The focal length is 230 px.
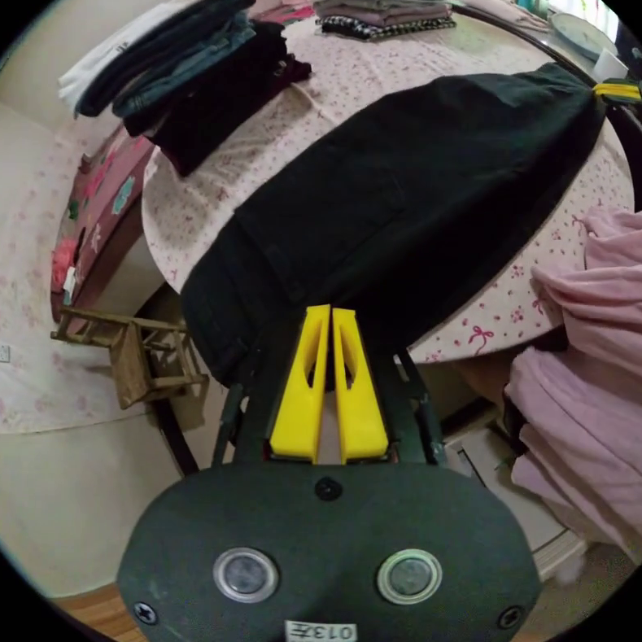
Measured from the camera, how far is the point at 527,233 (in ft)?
0.792

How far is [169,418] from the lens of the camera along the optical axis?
1.790m

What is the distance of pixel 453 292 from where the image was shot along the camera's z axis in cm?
26.8

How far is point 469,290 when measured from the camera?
0.874 feet

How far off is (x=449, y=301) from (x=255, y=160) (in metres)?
0.481

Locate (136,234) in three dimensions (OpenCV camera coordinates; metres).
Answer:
(-1.064, -0.477, 1.009)

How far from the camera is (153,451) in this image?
154.1cm

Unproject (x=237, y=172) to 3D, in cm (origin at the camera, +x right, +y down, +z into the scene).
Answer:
(-19.4, -33.4, 43.5)

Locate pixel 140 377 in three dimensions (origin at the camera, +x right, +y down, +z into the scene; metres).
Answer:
(-1.158, 0.372, 1.185)

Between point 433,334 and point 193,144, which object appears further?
point 193,144

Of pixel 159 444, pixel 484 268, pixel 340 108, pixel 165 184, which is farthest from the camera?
pixel 159 444

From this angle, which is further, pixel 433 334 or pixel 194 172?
pixel 194 172

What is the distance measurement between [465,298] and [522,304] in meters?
0.102

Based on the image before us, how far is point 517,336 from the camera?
0.834 ft

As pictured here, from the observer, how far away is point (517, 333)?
10.02 inches

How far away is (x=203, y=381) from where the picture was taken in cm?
163.3

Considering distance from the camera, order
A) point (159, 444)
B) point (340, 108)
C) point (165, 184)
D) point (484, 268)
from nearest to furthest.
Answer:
point (484, 268) < point (340, 108) < point (165, 184) < point (159, 444)

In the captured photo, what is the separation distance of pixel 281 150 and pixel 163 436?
94.50 inches

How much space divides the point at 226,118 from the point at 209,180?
0.179 metres

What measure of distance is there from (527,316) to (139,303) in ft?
7.538

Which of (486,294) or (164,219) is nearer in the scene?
(486,294)

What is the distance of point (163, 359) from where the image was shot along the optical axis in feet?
6.058

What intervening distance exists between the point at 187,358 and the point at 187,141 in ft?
5.573
